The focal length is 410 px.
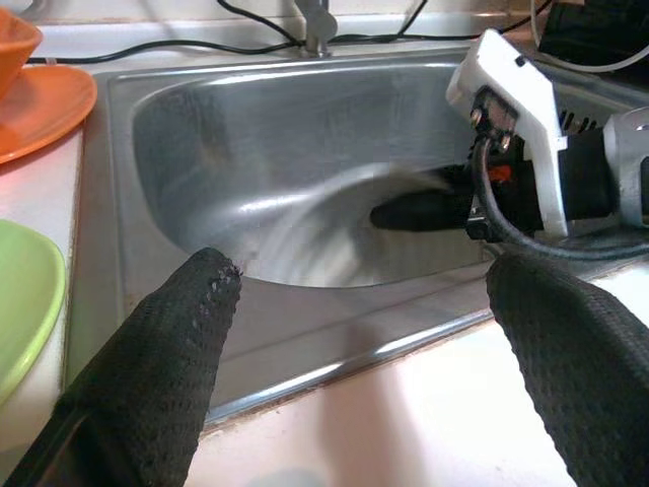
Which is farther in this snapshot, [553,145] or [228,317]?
[553,145]

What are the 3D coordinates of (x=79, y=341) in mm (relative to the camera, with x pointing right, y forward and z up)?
(-90, 150, -33)

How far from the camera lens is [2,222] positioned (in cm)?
19.1

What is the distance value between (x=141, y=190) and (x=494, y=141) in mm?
199

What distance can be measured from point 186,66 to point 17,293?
347mm

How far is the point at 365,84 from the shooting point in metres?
0.501

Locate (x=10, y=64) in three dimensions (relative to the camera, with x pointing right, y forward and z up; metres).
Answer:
(-0.188, 0.243, 0.111)

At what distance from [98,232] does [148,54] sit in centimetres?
34.1

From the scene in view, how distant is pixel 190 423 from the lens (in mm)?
73

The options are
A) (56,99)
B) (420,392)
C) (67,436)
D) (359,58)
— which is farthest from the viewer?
(359,58)

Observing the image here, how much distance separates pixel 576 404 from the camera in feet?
0.229

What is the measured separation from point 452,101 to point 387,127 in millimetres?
337

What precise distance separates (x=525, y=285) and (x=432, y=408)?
0.236 feet

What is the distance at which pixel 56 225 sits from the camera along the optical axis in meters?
0.213

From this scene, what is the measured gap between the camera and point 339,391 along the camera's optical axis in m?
0.143

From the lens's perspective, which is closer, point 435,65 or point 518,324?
point 518,324

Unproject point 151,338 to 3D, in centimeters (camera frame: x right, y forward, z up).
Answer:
(-2.8, 6.6, -1.4)

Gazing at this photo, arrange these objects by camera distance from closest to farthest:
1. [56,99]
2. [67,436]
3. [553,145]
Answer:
[67,436]
[553,145]
[56,99]

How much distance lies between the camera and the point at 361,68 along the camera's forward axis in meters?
0.489

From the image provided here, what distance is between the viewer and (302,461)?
4.90 inches

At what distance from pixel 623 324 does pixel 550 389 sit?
0.019m

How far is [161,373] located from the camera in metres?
0.064

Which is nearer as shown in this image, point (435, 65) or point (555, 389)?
point (555, 389)
